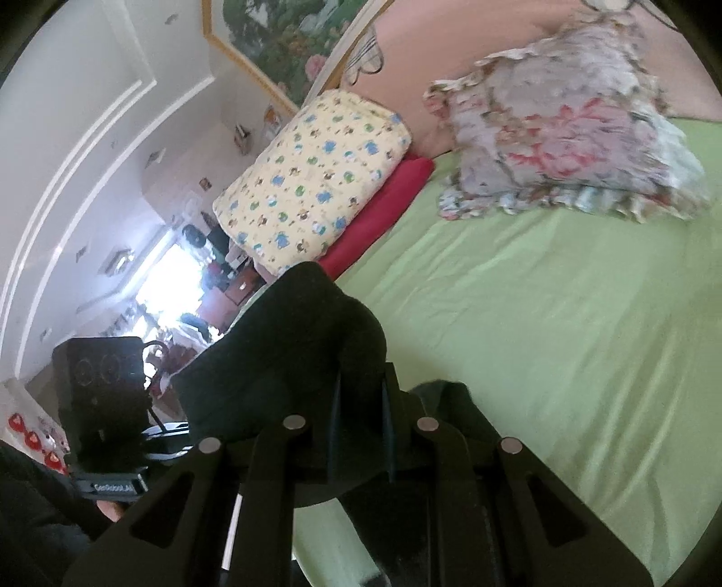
[request] Find the distance between the red folded blanket at 383,212 and the yellow patterned pillow at 316,181. Report lengths in centimetres. Just the number.
[reply] 17.7
[request] Which is the far one, the surface at 316,438 or the red folded blanket at 383,212?
[reply] red folded blanket at 383,212
[request] Straight-line distance, the surface at 232,482 to the surface at 144,202 in centimetres? Just the number.
[reply] 378.0
[request] Find which of the yellow patterned pillow at 316,181 and the surface at 144,202 lies farther from the camera.
[reply] surface at 144,202
[request] Estimate the camera's range to the surface at 200,242. Report lengths in centimetres. Just the number.
[reply] 262.4
[request] how far apart the surface at 200,242 and the surface at 316,438
Report lengths in centimetres. Just the number.
[reply] 313.0
